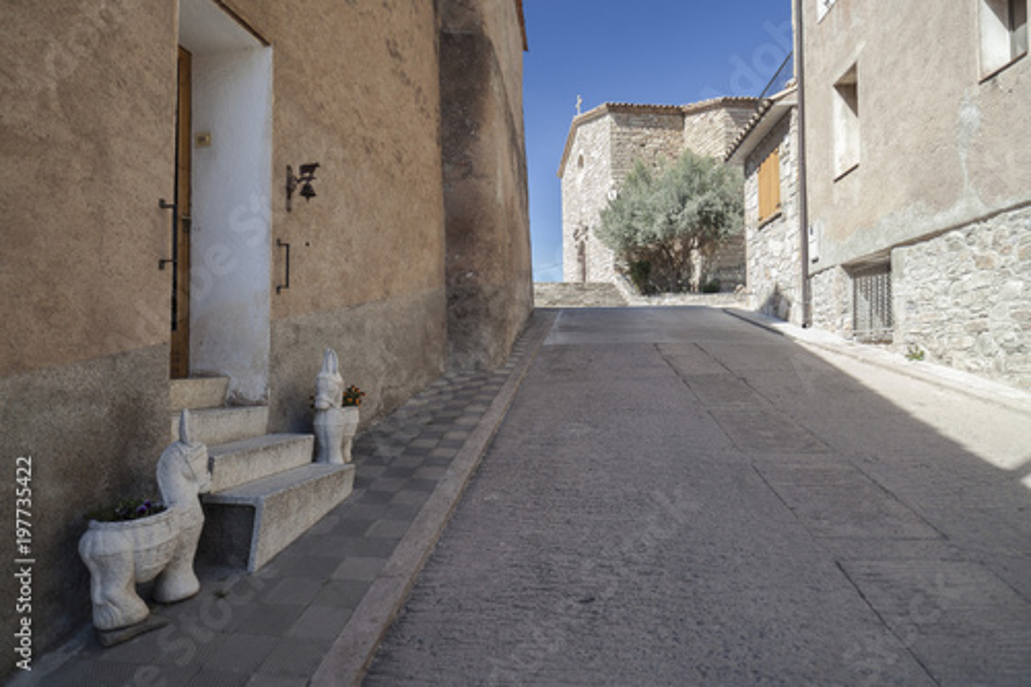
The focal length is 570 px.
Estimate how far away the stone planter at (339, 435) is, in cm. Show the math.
Opposite edges: (336, 407), (336, 464)
Actual size ≈ 38.9 cm
Apparent size = 464 − 407 = 57 px
Distance from the camera = focal length × actual size / apparent size = 570 × 38.9 / 57 = 389.0 cm
